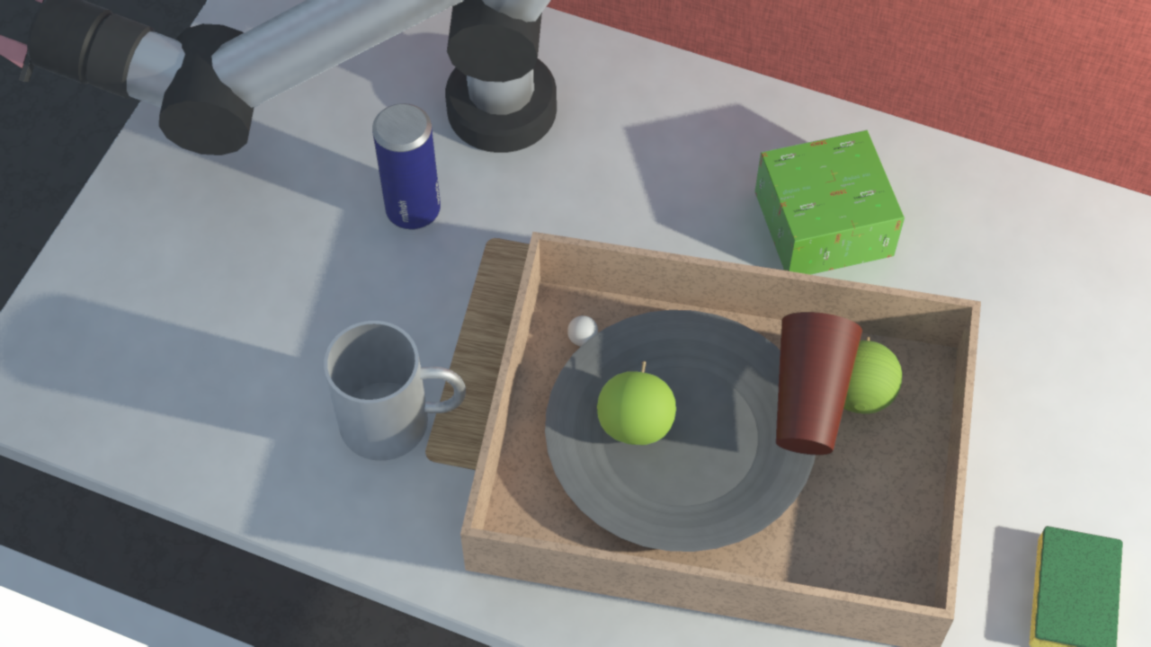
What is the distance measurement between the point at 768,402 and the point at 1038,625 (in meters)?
0.30

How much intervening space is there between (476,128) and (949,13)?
1.643 feet

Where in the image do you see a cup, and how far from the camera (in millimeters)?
(814, 379), 1505 millimeters

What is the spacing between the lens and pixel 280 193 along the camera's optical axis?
1.73 metres

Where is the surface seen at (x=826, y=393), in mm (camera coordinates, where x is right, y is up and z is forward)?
(209, -58, 1504)

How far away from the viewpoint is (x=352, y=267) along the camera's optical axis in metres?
1.69

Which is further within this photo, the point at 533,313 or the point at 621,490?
the point at 533,313

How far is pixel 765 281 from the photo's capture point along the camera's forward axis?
5.258 ft

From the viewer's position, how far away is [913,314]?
1.60 m

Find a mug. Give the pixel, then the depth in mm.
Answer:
(378,375), 1607 mm

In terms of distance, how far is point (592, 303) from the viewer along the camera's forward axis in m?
1.66

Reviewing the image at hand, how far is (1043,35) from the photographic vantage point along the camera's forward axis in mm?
1803

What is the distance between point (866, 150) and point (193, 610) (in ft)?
4.24

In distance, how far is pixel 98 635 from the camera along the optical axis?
0.92 metres

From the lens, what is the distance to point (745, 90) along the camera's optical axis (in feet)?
5.89

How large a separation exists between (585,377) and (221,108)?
0.41 m

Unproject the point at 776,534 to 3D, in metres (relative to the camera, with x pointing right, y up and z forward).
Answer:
(0.172, -0.180, 1.544)
